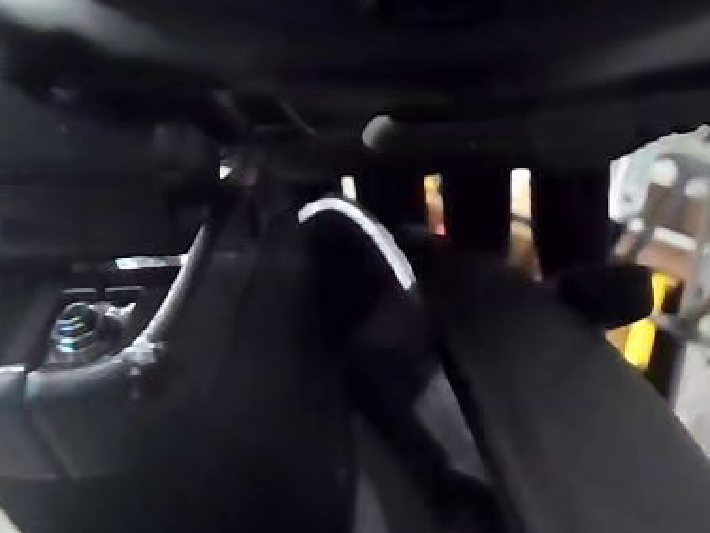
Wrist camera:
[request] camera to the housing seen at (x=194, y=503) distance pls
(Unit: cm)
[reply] Around 6.8 cm.
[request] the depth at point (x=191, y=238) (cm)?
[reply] 7.3 cm.
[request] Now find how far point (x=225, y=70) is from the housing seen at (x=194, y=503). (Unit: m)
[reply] I get 0.050 m.
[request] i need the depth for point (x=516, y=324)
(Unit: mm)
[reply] The depth is 79 mm.
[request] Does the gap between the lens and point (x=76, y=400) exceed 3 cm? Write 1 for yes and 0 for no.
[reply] 1
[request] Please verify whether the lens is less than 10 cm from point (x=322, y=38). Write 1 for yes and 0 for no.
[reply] 1
